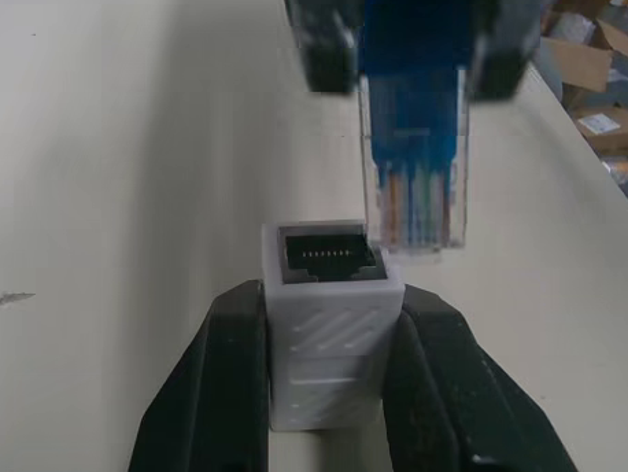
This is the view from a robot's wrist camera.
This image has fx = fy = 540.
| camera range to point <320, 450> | 9 cm |
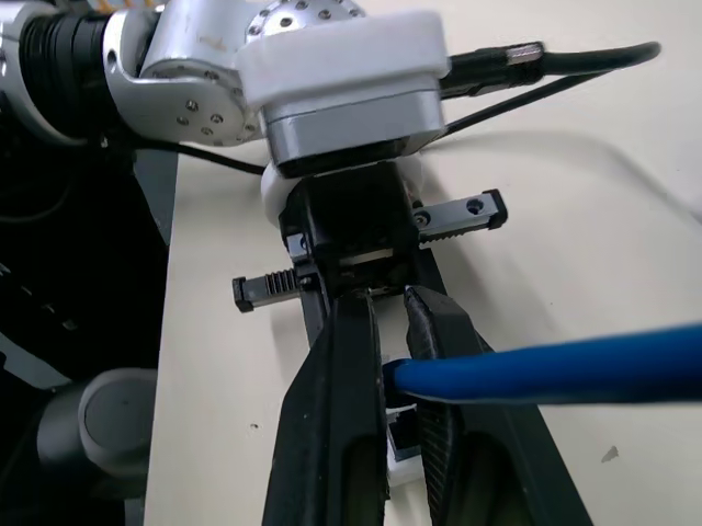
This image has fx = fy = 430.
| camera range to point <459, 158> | 24 cm |
